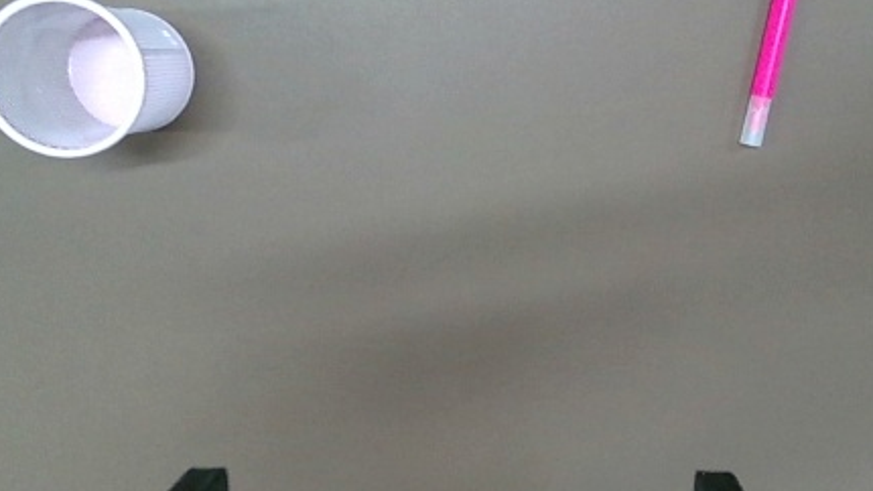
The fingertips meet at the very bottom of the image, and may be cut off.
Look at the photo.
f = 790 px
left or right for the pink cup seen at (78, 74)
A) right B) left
B
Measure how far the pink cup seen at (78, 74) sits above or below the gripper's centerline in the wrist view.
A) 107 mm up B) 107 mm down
A
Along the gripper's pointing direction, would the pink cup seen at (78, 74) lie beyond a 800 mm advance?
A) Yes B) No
B
